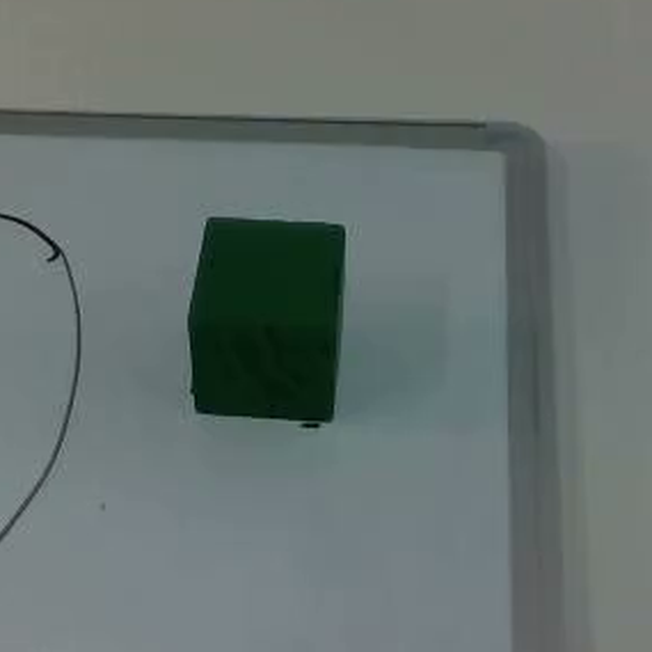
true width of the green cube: 5.0 cm.
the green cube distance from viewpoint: 45.1 cm.
